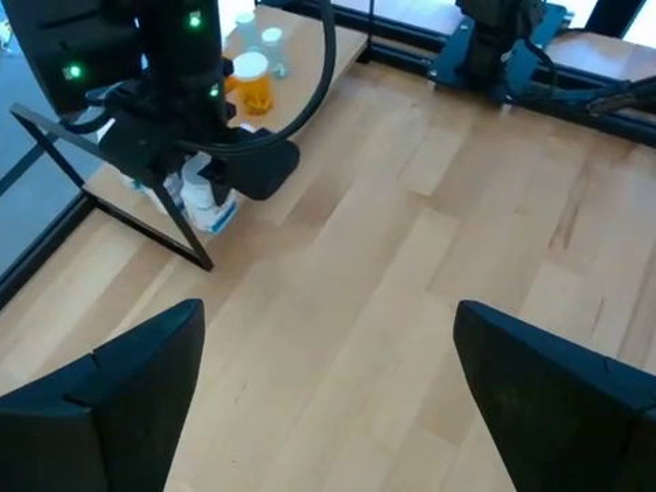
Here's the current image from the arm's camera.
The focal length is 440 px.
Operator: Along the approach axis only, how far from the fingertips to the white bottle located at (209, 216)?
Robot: 35.0 cm
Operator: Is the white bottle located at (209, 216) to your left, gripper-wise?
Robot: Yes
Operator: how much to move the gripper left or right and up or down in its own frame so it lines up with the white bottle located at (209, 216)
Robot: Left by 9.3 cm; down by 6.9 cm
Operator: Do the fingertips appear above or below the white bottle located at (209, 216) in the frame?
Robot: Below
